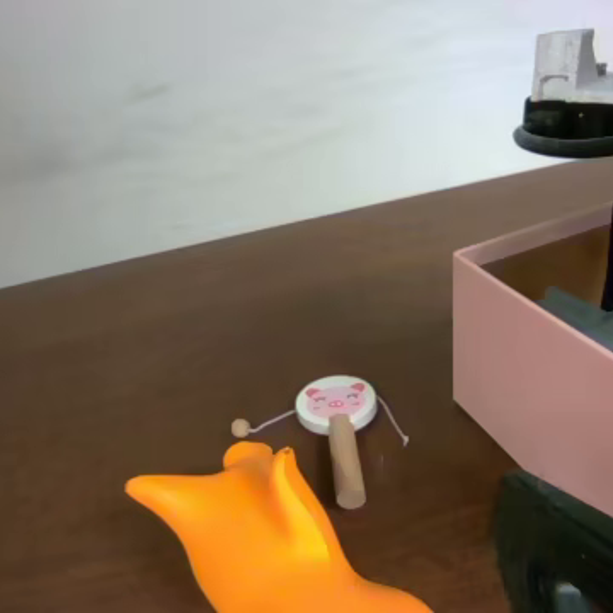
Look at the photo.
The gripper should point straight at the orange toy. How far must it move in each in-plane direction? Reply in plain English.
Answer: In the wrist camera view, aligning the jaws with the orange toy takes a move of 0.5cm to the right and 10.3cm down.
4cm forward along the gripper axis — would that still leave it short of the orange toy? Reply YES or NO.
Answer: YES.
